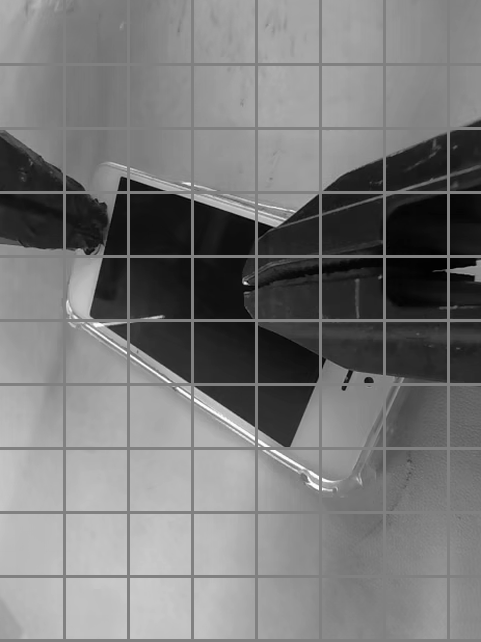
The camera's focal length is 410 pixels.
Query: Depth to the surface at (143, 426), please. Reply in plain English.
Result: The surface at (143, 426) appears at a camera distance of 5.8 inches.
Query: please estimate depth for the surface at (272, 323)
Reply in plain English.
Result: In camera coordinates, the surface at (272, 323) has a depth of 2.9 inches.
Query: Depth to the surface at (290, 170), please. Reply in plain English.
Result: Judging by eye, the surface at (290, 170) is 4.7 inches from the camera.
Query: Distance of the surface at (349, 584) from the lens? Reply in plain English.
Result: The surface at (349, 584) is at a depth of 4.3 inches.
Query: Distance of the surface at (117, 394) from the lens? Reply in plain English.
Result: The estimated depth of the surface at (117, 394) from the camera is 6.1 inches.
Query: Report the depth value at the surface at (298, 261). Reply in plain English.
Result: Relative to the camera, the surface at (298, 261) sits at a depth of 2.6 inches.
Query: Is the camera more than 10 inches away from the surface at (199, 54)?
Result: no
